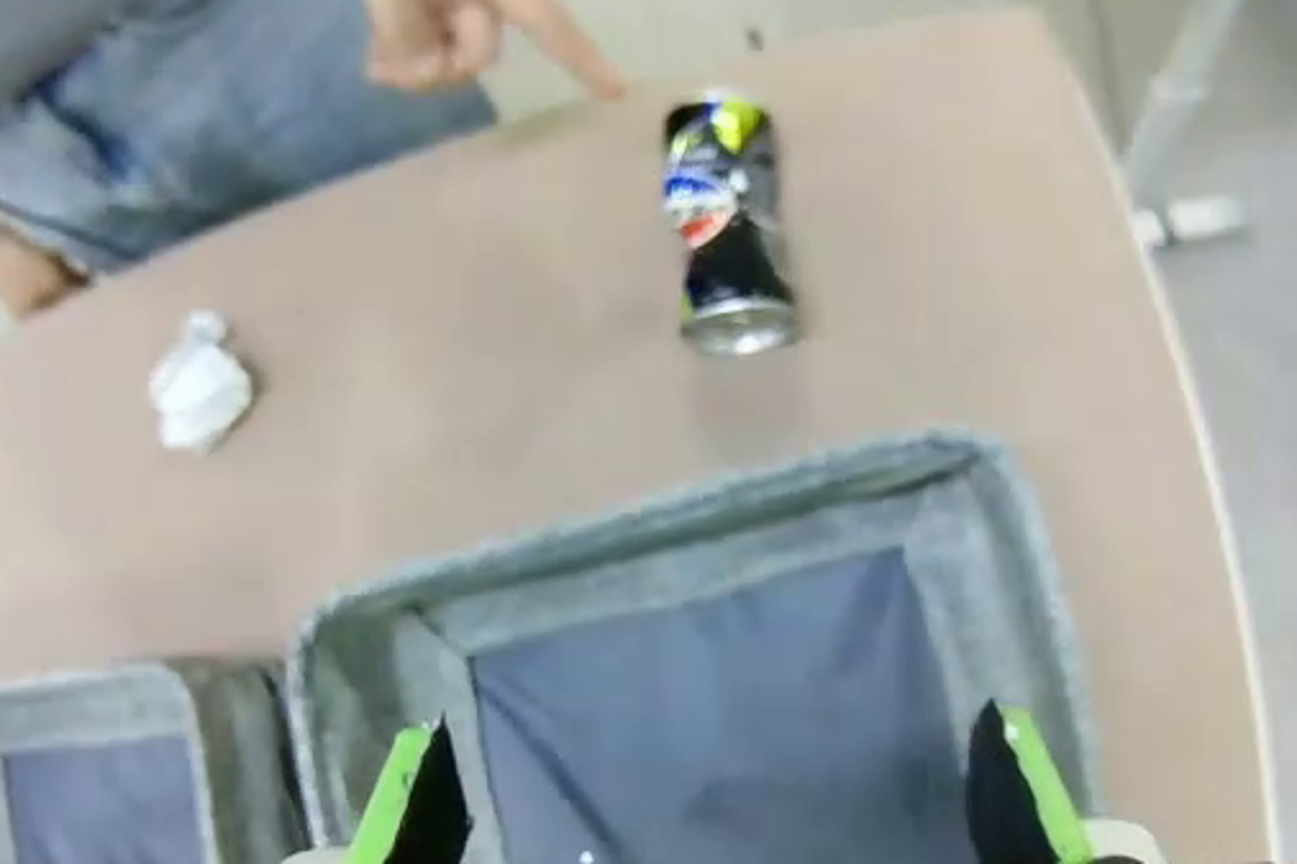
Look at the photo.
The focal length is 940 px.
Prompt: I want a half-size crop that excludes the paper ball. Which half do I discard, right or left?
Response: left

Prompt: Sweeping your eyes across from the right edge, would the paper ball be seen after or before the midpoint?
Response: after

